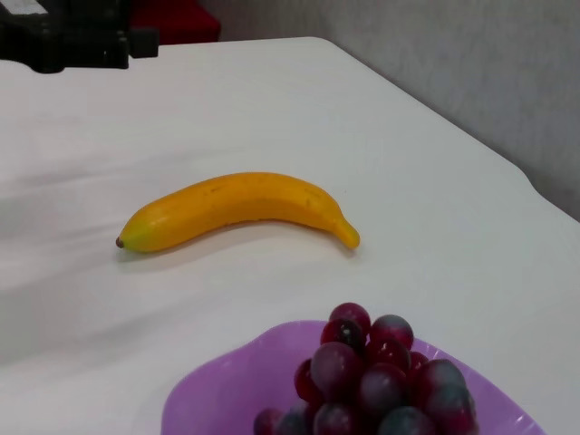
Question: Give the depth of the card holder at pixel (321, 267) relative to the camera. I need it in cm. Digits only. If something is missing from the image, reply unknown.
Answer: unknown

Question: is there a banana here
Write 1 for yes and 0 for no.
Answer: 1

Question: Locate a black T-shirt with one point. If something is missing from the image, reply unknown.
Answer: unknown

